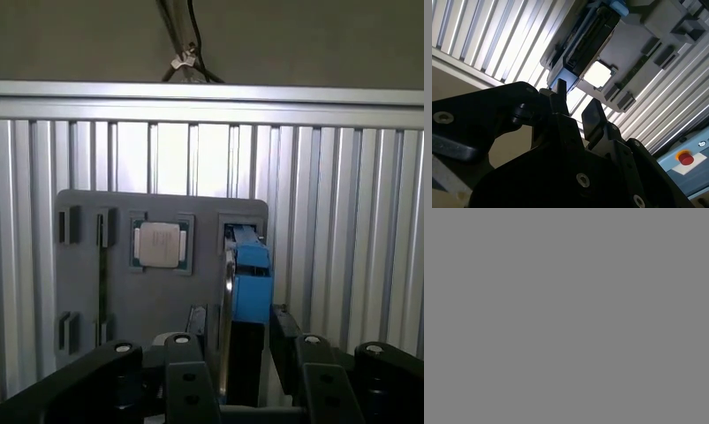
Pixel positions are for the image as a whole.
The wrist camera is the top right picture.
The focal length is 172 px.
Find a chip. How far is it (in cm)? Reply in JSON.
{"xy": [598, 73], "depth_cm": 31.7}
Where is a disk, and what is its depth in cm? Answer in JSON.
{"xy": [585, 41], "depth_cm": 16.4}
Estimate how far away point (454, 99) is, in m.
0.07
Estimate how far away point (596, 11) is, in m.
0.17
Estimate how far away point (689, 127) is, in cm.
41.9
